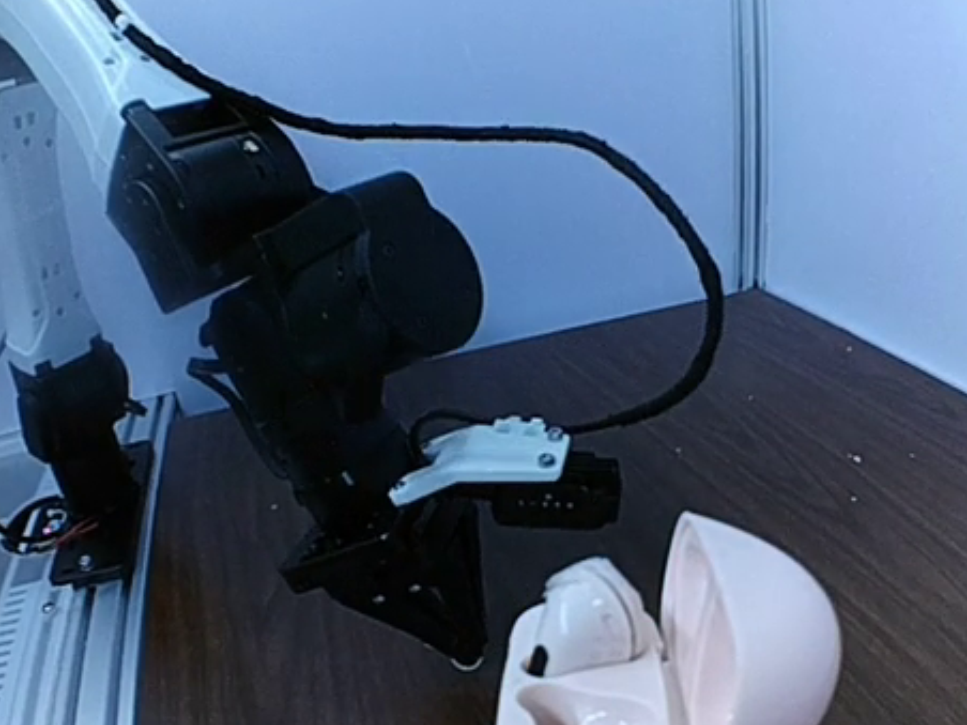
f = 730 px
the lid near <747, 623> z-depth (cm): 7
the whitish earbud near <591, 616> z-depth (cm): 9
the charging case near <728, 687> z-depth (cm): 7
